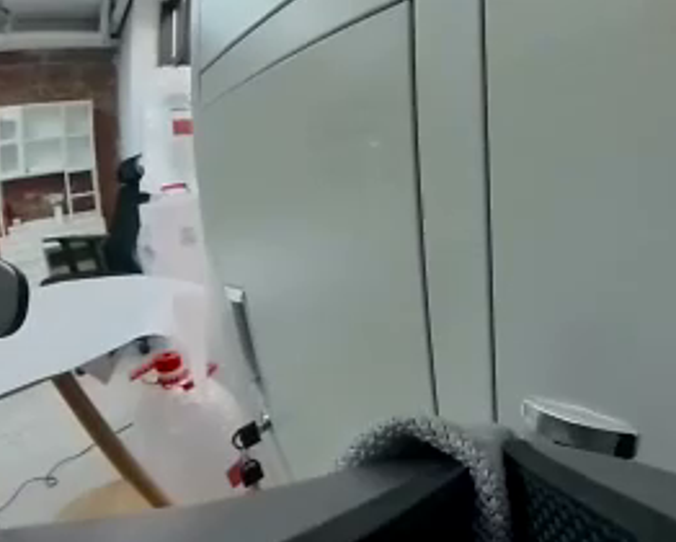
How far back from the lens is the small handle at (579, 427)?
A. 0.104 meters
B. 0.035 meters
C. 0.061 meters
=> A
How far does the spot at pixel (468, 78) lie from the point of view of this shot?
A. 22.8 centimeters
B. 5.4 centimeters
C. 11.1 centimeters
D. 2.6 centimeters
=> C
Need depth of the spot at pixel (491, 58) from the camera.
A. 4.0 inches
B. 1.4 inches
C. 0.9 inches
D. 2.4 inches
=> A
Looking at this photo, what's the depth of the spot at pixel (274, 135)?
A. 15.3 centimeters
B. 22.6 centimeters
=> B
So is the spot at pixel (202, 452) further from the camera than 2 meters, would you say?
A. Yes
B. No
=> B
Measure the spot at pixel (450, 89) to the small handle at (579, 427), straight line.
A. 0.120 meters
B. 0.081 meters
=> A
